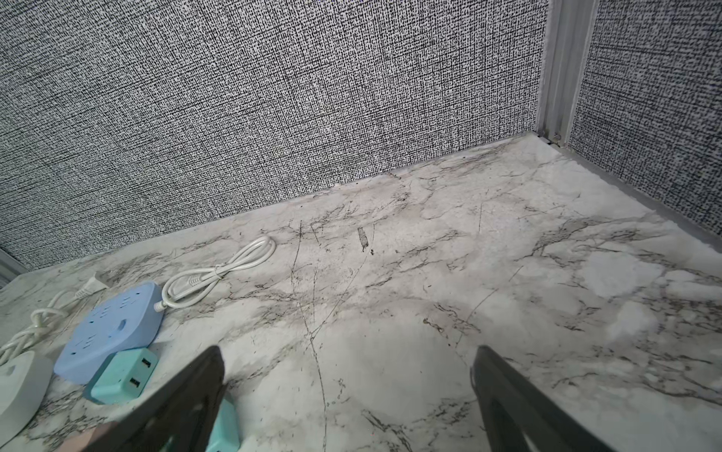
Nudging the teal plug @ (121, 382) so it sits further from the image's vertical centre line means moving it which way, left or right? left
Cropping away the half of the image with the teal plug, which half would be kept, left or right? right
